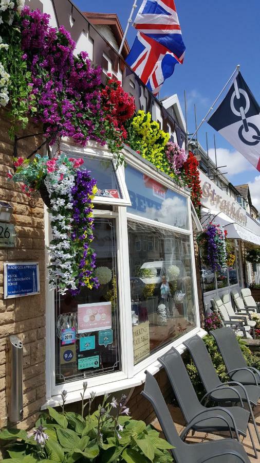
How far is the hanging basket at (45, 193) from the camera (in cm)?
257.4
